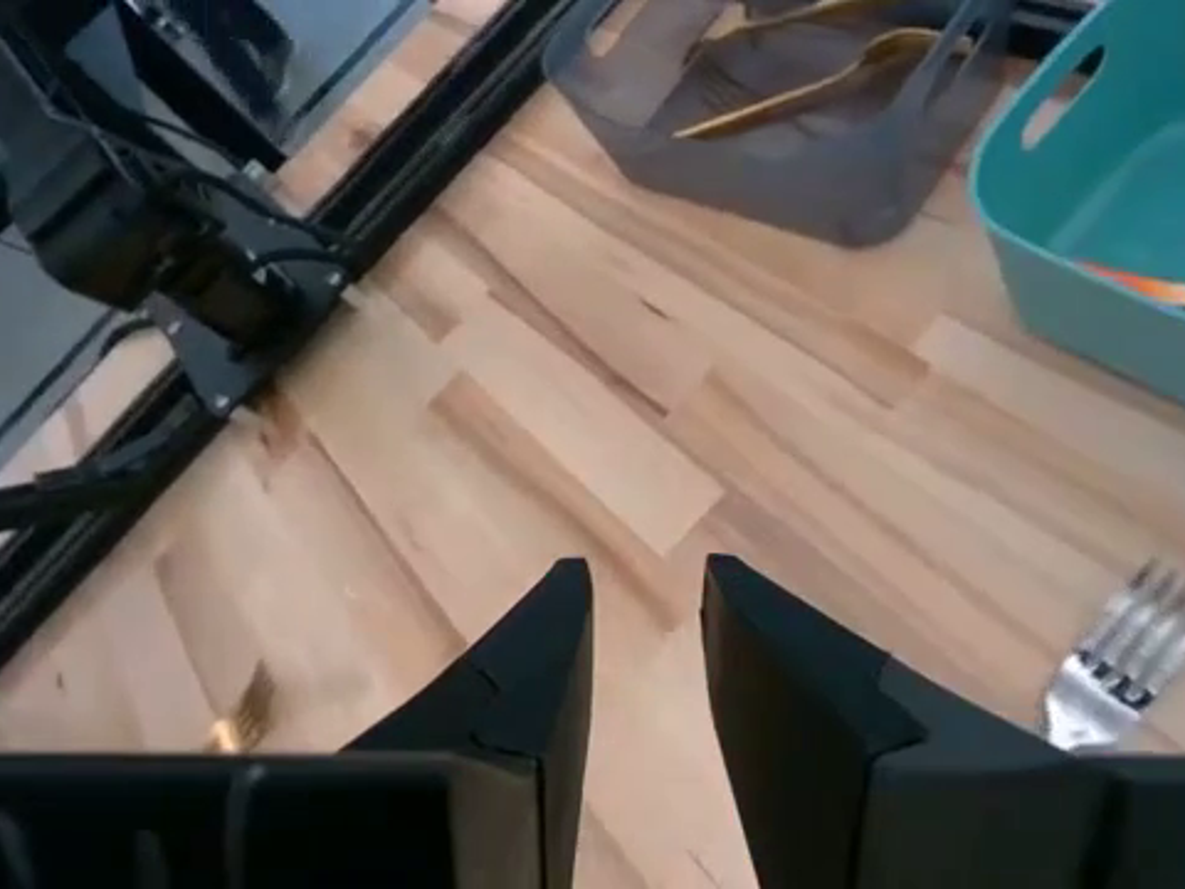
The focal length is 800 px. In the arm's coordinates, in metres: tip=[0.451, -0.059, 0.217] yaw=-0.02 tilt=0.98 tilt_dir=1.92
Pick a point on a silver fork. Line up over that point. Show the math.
Silver fork: at (1136, 645)
Where the gripper would land: (902, 783)
Error right in the picture ≈ 0.082 m
Error up in the picture ≈ 0.038 m
Picture right, in the arm's axes = (cos(yaw), sin(yaw)) = (cos(-0.02), sin(-0.02)) = (1.000, -0.020)
Picture up, in the arm's axes = (-sin(yaw), cos(yaw)) = (0.020, 1.000)
Move = error right * picture right + error up * picture up = 0.082 * (1.000, -0.020) + 0.038 * (0.020, 1.000) = (0.083, 0.036) m
New position = tip + move = (0.451, -0.059) + (0.083, 0.036) = (0.534, -0.023) m
Distance to move = sqrt(0.083^2 + 0.036^2) = 0.090 m
Lined up already (within 0.02 m)? 0.090 >= 0.02, so no
